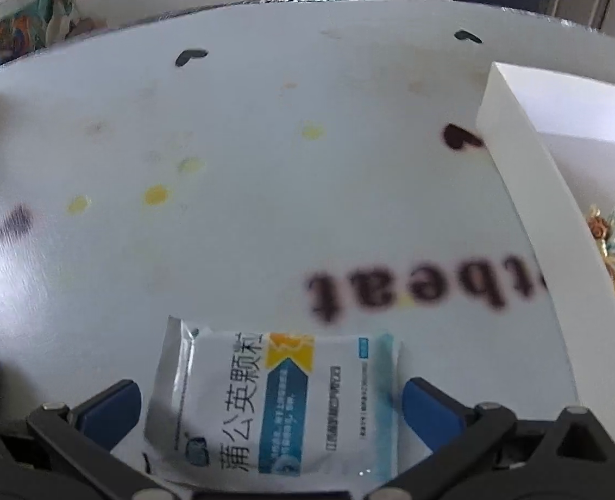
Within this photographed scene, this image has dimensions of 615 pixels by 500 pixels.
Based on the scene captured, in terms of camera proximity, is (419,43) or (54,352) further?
(419,43)

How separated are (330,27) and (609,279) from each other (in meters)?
0.307

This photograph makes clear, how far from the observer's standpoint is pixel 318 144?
23.3 centimetres

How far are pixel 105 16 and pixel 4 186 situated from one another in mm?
1069

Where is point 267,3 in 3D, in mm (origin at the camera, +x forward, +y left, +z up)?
(366, 37, 259)

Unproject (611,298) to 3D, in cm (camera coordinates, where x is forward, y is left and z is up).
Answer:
(12.0, -11.5, -1.5)

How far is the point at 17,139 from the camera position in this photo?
25.8 centimetres

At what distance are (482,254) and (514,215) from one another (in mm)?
38

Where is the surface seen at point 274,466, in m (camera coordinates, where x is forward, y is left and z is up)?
(0.133, 0.011, -0.079)

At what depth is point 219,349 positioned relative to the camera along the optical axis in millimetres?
161

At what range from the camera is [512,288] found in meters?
0.178

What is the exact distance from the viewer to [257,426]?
142 mm

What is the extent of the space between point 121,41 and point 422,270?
36.1 centimetres

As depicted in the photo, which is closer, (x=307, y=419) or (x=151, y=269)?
(x=307, y=419)

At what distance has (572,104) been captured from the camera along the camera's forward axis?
22.2cm

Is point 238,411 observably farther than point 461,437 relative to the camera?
Yes

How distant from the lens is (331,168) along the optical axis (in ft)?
0.725

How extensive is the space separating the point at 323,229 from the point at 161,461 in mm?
128

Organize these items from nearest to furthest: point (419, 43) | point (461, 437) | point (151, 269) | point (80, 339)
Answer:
1. point (461, 437)
2. point (80, 339)
3. point (151, 269)
4. point (419, 43)

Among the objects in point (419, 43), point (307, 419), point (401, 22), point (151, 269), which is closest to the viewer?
point (307, 419)

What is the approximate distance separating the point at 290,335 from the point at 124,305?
7.9 cm

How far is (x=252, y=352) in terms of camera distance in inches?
6.27

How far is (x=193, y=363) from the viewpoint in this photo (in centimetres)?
15.8
